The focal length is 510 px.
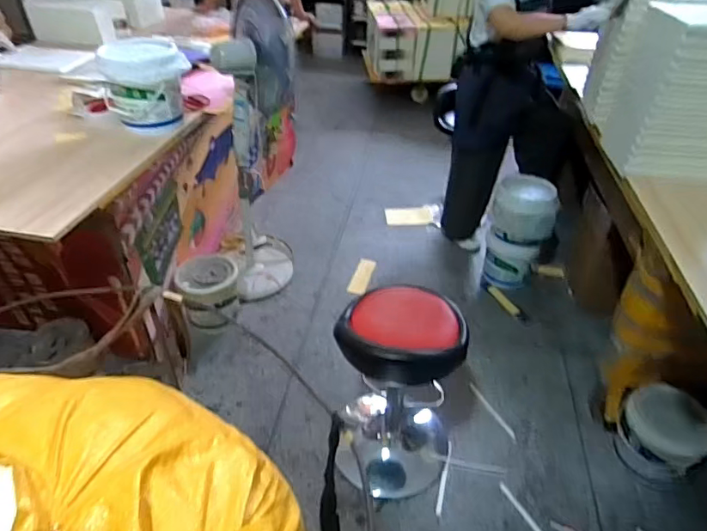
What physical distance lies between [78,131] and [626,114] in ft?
5.663

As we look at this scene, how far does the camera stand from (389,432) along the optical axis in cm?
164.7

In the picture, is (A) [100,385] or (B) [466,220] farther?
(B) [466,220]

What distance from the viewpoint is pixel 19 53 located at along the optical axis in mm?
2194

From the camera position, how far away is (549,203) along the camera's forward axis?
2.002m

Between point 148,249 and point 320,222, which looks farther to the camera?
point 320,222

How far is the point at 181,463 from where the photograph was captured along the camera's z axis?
57.2 centimetres

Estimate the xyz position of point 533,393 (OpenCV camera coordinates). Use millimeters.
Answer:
(660, 470, 1859)

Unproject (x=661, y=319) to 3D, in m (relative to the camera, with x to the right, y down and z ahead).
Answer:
(0.855, 0.149, 1.409)

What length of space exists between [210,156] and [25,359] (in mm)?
999

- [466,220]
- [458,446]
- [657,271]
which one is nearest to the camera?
[657,271]

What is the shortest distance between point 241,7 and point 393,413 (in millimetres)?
1486

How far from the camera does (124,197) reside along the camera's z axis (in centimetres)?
153.4

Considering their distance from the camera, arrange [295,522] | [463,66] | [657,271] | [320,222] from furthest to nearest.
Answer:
[320,222], [463,66], [657,271], [295,522]

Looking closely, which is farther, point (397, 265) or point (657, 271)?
point (397, 265)

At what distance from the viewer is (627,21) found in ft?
5.198

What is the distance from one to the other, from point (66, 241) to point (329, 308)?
995 mm

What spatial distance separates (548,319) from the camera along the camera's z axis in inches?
82.83

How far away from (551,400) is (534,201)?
0.754 metres

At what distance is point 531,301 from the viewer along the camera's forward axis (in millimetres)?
2172

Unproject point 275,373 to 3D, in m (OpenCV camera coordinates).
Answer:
(-0.286, 0.395, 1.873)

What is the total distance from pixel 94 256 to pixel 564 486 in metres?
1.630

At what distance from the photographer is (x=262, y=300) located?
2.150 meters
